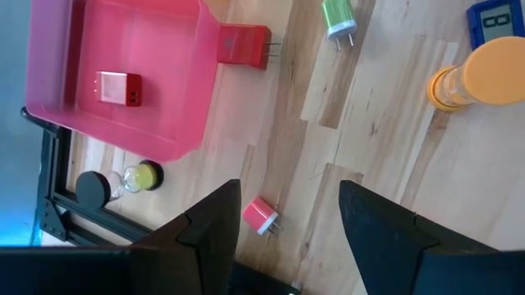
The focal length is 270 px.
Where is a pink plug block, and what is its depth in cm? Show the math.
Pixel: (262, 215)
Edges: (248, 205), (271, 226)
Span in the image = √((271 − 248)² + (226 − 205)²) = 31 px
True span ≈ 3.8 cm
Distance from the camera = focal length × true span ÷ span in the image = 270 × 3.8 ÷ 31 = 33.1 cm
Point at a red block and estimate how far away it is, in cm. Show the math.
Pixel: (244, 46)
Edges: (218, 43), (277, 49)
Span in the image = √((277 − 218)² + (49 − 43)²) = 59 px
True span ≈ 7.0 cm
Distance from the camera = focal length × true span ÷ span in the image = 270 × 7.0 ÷ 59 = 32.0 cm
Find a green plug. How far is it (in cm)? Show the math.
Pixel: (336, 15)
Edges: (326, 26), (355, 21)
Span in the image = √((355 − 326)² + (26 − 21)²) = 29 px
True span ≈ 2.8 cm
Distance from the camera = focal length × true span ÷ span in the image = 270 × 2.8 ÷ 29 = 26.1 cm
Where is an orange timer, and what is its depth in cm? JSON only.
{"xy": [480, 74], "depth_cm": 17.5}
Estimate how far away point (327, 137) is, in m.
0.307
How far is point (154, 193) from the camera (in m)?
0.397
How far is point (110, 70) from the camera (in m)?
0.395
